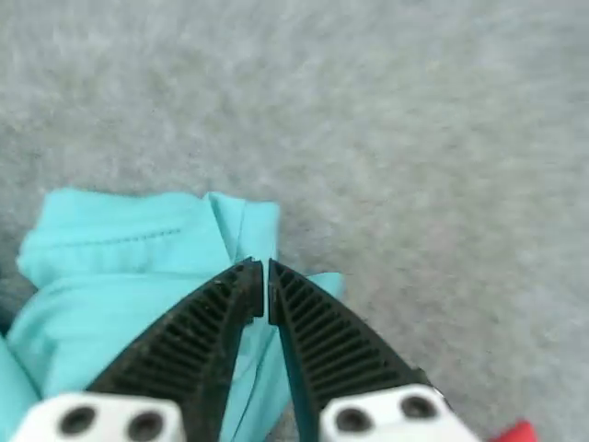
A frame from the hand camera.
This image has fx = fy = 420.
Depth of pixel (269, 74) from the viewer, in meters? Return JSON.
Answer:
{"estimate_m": 0.174}
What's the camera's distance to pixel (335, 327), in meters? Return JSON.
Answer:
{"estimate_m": 0.103}
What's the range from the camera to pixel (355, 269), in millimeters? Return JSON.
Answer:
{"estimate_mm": 205}
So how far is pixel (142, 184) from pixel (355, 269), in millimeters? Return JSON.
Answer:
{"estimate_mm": 106}
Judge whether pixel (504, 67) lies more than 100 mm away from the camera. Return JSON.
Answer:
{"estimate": true}
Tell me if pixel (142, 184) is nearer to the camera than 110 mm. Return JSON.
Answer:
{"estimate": false}
